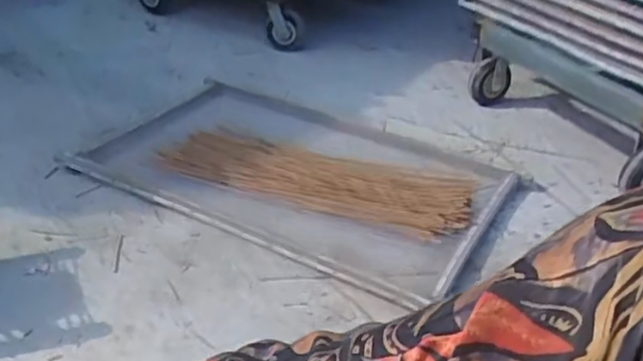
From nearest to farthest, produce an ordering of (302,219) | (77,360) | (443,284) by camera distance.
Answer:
1. (77,360)
2. (443,284)
3. (302,219)

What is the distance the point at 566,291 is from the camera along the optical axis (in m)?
0.239

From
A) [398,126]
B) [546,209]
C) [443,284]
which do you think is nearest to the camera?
[443,284]

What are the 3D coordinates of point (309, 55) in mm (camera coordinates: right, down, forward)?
(-38, -411, 2259)

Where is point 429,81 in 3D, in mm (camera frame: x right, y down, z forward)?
(335, -309, 2138)

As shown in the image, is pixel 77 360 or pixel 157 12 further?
pixel 157 12

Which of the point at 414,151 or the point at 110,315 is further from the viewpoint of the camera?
the point at 414,151

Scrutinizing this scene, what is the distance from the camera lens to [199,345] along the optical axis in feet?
3.678

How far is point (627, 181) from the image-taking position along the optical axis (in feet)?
5.023

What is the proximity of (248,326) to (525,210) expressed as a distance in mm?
689

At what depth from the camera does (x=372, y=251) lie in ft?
4.262

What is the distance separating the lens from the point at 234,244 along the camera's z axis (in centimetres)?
129.9

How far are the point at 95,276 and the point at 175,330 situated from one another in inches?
7.96

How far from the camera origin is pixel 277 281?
1236 mm

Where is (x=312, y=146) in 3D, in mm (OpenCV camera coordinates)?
(-21, -79, 1604)

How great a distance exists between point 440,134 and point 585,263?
1557 millimetres

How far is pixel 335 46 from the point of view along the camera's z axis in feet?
7.541

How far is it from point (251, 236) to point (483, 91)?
957 mm

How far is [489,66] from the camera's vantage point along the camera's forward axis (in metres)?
1.982

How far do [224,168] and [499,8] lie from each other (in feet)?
3.055

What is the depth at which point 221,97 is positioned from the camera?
6.005 feet

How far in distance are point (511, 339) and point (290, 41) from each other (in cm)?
222.3

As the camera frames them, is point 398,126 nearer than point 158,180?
No
